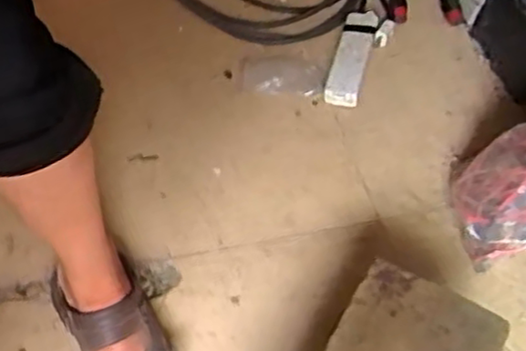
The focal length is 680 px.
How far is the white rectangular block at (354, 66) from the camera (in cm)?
114.0
